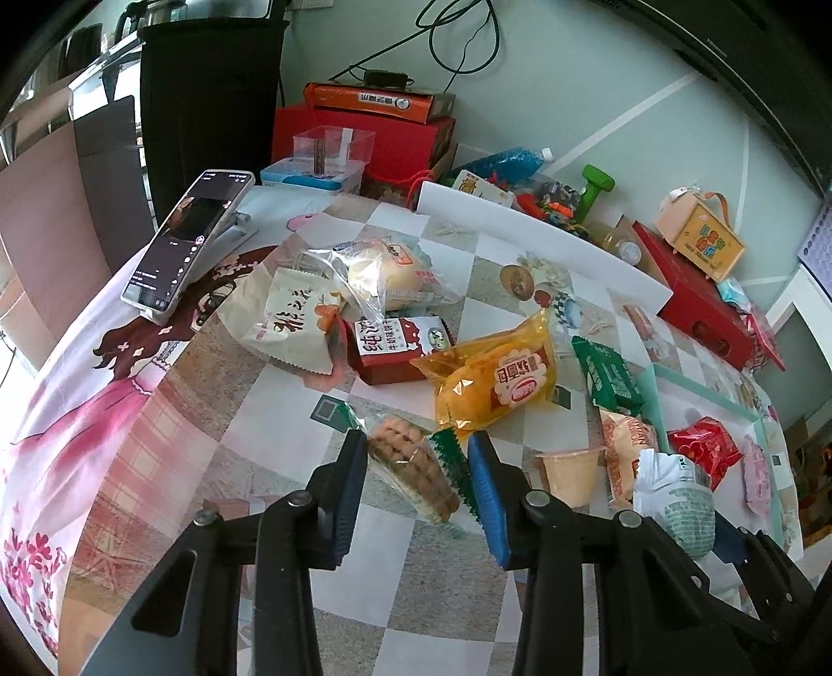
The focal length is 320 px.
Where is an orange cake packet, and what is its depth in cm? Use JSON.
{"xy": [486, 376], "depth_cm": 17.9}
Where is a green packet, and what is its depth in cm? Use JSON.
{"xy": [613, 390], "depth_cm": 21.3}
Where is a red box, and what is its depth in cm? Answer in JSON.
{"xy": [405, 148], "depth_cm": 43.5}
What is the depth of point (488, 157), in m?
0.54
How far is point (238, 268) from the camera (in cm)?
25.1
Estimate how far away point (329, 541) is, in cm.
6.8
